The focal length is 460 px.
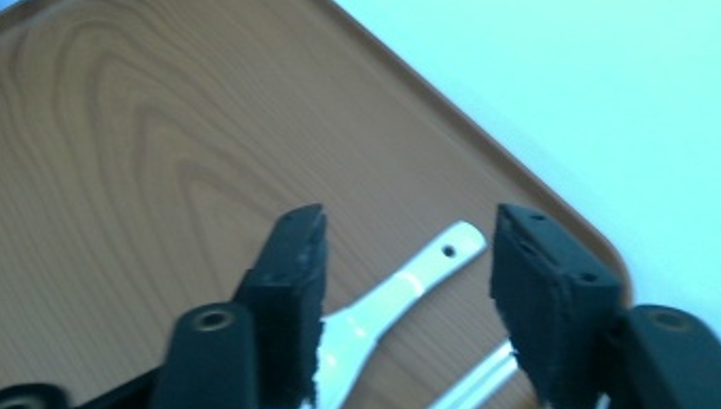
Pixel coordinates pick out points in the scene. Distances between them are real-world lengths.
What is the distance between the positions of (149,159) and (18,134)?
0.088 m

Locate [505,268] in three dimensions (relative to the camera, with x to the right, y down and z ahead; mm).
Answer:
(30, 13, 94)

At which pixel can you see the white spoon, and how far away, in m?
(399,285), 0.194 m

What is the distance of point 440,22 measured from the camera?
276 mm

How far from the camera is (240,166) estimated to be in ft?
0.799

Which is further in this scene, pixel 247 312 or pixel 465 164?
pixel 465 164

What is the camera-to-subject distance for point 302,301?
74mm

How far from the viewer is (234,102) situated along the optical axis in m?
0.262

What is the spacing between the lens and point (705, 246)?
0.203 m

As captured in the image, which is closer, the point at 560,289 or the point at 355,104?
the point at 560,289

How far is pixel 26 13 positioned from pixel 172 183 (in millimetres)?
180

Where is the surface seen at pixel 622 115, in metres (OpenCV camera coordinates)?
(0.136, -0.046, 0.236)

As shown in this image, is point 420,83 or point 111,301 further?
point 420,83

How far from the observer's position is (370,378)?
0.630 ft

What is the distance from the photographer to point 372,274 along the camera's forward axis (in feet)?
0.692

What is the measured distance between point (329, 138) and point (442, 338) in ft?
0.382

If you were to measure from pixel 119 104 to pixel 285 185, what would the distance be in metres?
0.118

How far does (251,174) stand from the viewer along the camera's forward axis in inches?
9.48
